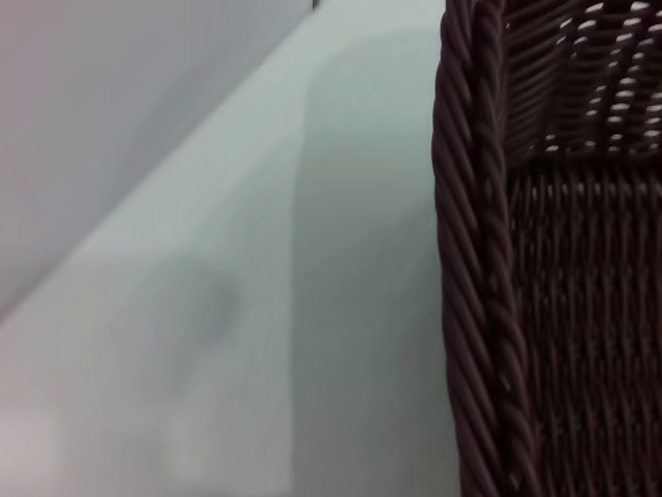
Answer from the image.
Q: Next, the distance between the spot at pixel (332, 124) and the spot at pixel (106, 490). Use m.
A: roughly 0.181 meters
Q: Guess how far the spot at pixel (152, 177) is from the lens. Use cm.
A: Depth: 35.9 centimeters.
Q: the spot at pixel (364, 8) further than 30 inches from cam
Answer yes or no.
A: no
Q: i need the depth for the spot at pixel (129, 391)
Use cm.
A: About 32.7 centimeters from the camera.
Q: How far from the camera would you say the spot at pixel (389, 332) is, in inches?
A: The depth is 13.5 inches.
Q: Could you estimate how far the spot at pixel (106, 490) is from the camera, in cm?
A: Its depth is about 31.7 centimeters.
